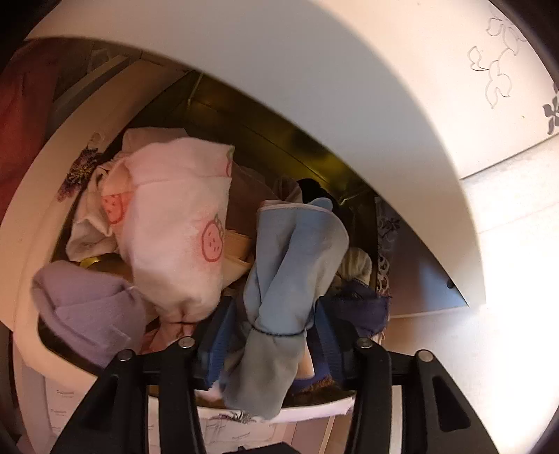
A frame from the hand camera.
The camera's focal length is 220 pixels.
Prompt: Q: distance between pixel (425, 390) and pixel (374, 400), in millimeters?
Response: Roughly 21 millimeters.

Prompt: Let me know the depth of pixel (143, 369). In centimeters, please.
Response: The depth is 6 centimeters.

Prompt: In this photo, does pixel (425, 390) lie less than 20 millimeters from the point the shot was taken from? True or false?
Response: false

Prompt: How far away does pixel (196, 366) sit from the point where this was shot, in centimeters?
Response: Approximately 7 centimeters.

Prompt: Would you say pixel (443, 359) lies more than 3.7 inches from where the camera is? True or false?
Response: true

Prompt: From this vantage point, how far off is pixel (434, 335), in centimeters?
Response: It's about 26 centimeters away.

